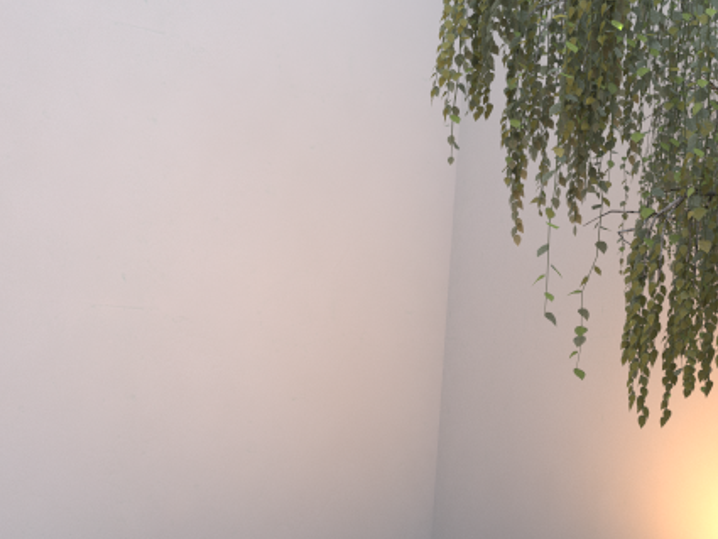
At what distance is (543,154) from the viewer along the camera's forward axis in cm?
336

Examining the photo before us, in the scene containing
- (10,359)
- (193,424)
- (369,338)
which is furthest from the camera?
(369,338)

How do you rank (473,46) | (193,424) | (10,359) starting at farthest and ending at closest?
1. (193,424)
2. (10,359)
3. (473,46)

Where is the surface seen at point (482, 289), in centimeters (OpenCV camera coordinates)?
(46, 8, 533)

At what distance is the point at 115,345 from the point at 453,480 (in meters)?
1.40

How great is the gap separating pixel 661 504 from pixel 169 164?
1.94m

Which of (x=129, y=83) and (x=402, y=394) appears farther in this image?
(x=402, y=394)

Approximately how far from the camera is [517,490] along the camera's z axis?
505 centimetres

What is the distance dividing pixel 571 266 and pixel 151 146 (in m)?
1.45

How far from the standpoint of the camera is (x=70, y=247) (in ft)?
15.0

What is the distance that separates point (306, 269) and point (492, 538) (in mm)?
1178

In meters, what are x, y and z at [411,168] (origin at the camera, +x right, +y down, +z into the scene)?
(0.20, -0.37, 5.39)

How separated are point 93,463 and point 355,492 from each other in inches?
39.7

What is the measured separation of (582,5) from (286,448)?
2515mm

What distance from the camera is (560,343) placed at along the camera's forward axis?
4970 millimetres

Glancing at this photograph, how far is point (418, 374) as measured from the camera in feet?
17.6

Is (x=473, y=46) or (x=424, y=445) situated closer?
(x=473, y=46)

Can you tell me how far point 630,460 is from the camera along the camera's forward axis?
4.64m

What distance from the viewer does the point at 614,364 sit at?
476 cm

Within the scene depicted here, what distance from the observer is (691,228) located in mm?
2875

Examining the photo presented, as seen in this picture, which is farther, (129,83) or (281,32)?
(281,32)

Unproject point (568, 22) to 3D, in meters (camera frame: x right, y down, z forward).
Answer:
(0.41, -0.49, 2.87)

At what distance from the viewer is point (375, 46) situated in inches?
209
